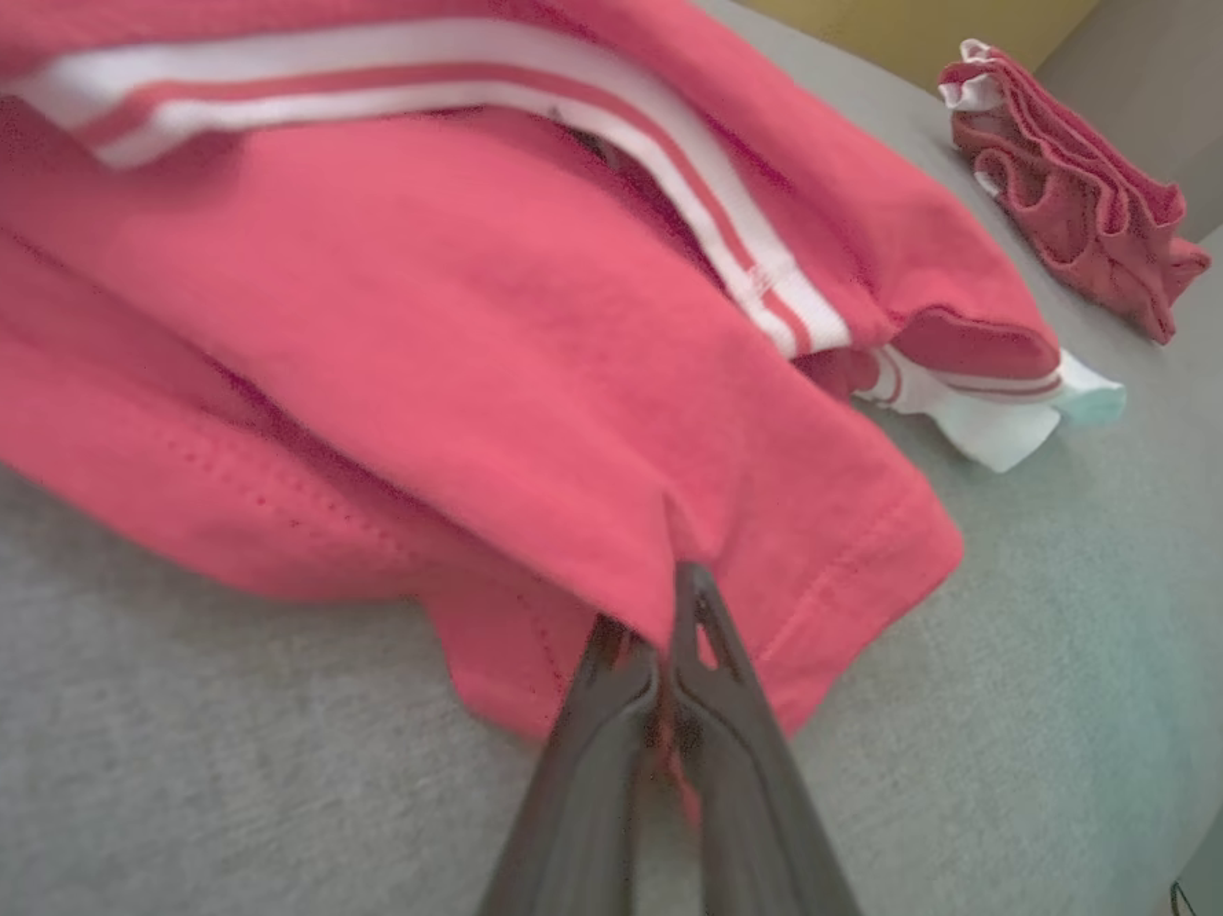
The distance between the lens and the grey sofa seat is 83 millimeters.
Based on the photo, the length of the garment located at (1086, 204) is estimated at 173 millimeters.
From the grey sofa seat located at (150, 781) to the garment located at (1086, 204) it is 419 millimeters.
